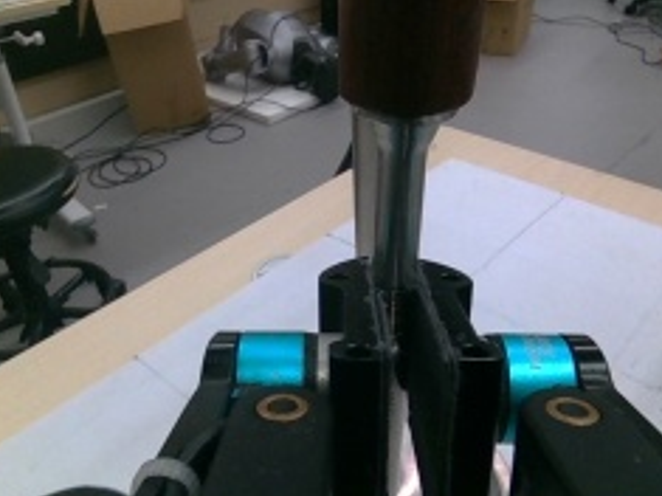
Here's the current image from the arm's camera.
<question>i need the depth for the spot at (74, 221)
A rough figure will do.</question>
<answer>1.7 metres</answer>
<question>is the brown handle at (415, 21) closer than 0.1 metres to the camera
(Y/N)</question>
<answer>Y</answer>
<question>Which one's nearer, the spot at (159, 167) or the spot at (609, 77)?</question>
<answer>the spot at (159, 167)</answer>
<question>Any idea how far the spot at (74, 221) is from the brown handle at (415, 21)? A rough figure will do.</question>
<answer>1.8 metres</answer>
